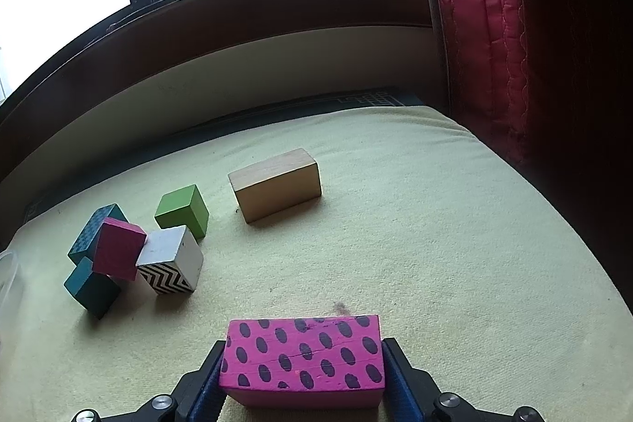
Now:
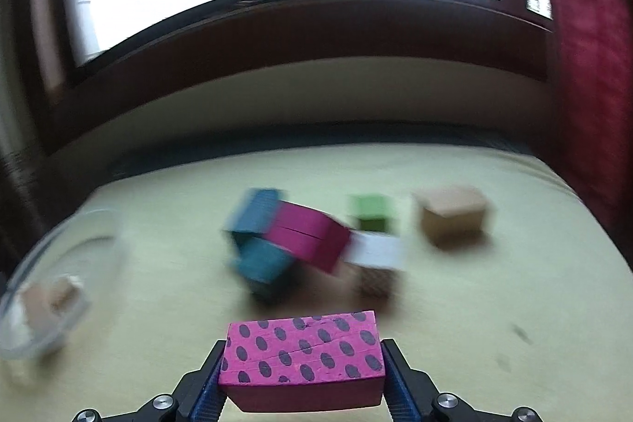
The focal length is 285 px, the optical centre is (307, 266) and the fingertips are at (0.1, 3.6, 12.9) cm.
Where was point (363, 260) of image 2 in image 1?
[144, 260]
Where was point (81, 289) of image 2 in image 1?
out of view
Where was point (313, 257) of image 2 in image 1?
[118, 265]
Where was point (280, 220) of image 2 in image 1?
[98, 236]
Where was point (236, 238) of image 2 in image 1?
[76, 260]
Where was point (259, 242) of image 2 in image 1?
[84, 260]
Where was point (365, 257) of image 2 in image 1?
[148, 256]
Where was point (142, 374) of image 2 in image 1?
[32, 394]
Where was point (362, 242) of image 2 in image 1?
[150, 241]
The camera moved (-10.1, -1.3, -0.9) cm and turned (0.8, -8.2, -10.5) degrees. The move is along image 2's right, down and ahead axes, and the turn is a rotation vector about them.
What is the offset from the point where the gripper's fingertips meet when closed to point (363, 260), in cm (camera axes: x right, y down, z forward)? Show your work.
Match in image 1: (144, 260)
Lens distortion: too large to triangulate
Depth ≈ 16.4 cm
Right of the camera = (x - centre x) * depth / focal length = (363 - 307) * 16.4 / 285 = 3.2 cm
Down from the camera = (y - centre y) * depth / focal length = (260 - 266) * 16.4 / 285 = -0.3 cm
Offset = (right, down, depth) - fingertips = (3.2, -0.3, 16.4) - (0.1, 3.6, 12.9) = (3.1, -3.9, 3.5) cm
Between the fingers? no
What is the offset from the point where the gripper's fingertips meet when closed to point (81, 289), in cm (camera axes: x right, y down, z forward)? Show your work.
Match in image 1: out of view, so can't triangulate
Depth ≈ 22.3 cm
Right of the camera ≈ -23.1 cm
Down from the camera ≈ 2.4 cm
Offset = (right, down, depth) - fingertips = (-23.1, 2.4, 22.3) - (0.1, 3.6, 12.9) = (-23.2, -1.2, 9.4) cm
Between the fingers? no
